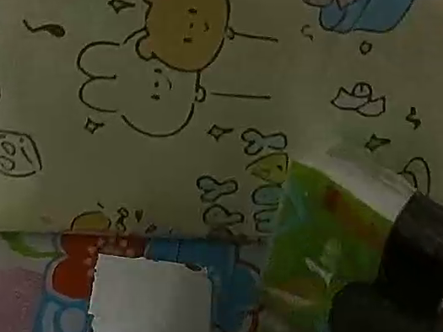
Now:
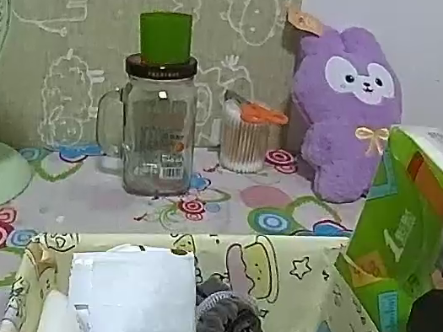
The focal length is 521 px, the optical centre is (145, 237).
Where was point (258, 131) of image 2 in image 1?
out of view
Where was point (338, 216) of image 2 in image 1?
out of view
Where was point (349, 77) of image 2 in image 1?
out of view
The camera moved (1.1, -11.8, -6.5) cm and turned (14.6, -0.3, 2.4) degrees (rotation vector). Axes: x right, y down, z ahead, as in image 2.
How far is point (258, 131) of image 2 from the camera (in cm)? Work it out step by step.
In image 1: out of view, so can't triangulate
Estimated depth ≈ 57.0 cm
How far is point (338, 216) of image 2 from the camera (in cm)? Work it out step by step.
In image 1: out of view, so can't triangulate
Estimated depth ≈ 52.2 cm
